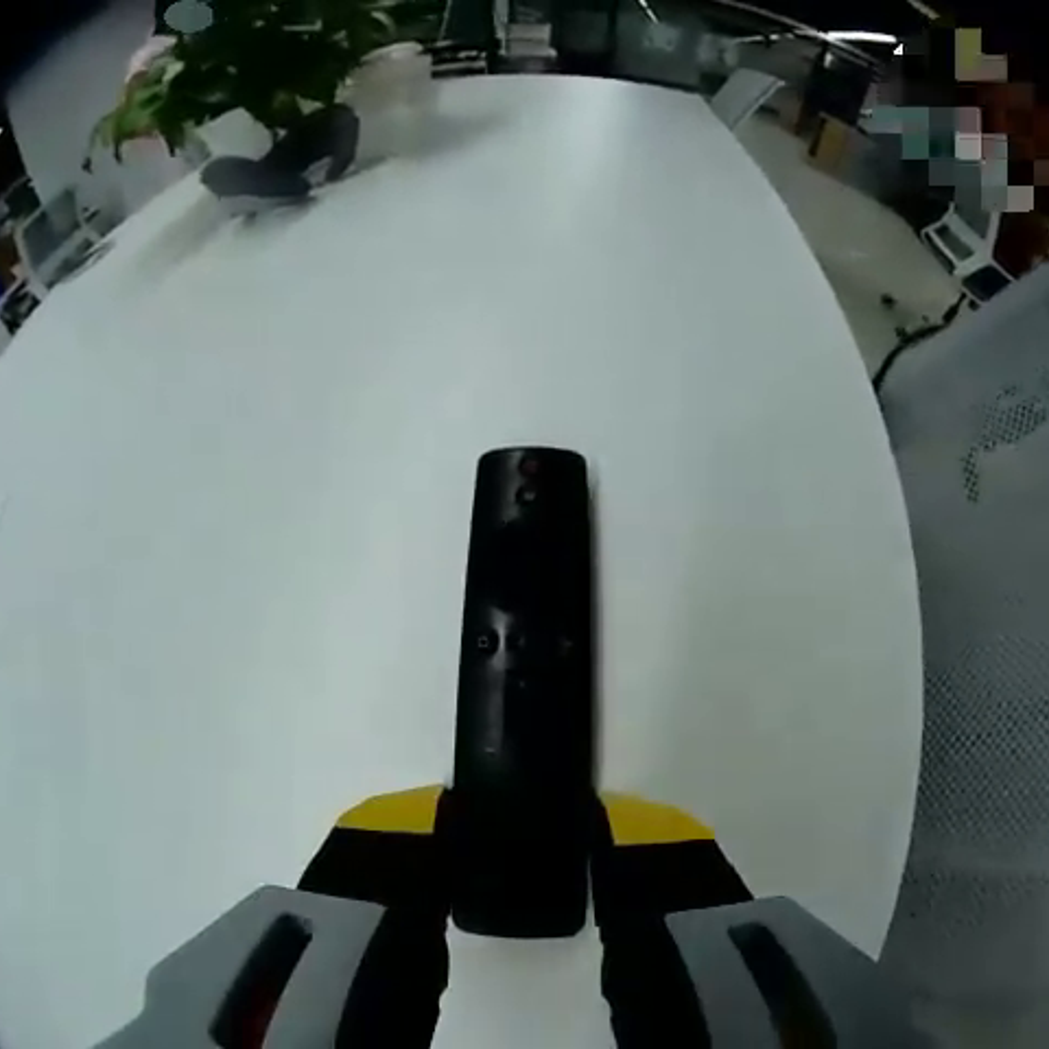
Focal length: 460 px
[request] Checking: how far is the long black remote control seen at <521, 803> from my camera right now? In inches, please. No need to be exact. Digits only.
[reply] 4
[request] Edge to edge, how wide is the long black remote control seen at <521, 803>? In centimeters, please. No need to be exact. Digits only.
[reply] 4
